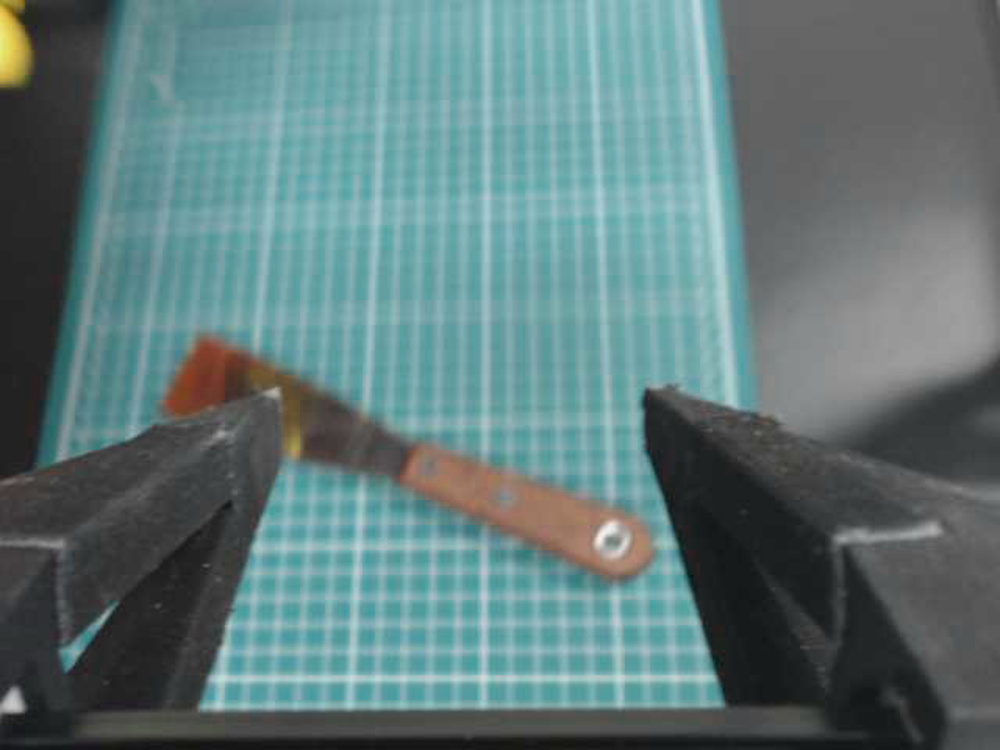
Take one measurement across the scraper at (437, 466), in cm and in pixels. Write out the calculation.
Physical span ≈ 21.7 cm
Edges: (177, 370), (654, 547)
Apparent span = √((654 − 177)² + (547 − 370)²) = 509 px
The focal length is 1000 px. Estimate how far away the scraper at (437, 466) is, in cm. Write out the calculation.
Distance from the camera = focal length × physical span ÷ apparent span = 1000 × 21.7 ÷ 509 = 42.6 cm
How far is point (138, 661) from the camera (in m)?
0.122
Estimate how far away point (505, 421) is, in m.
0.415
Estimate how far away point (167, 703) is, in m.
0.120
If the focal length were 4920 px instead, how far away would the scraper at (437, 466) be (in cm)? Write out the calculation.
Distance from the camera = focal length × physical span ÷ apparent span = 4920 × 21.7 ÷ 509 = 209.8 cm
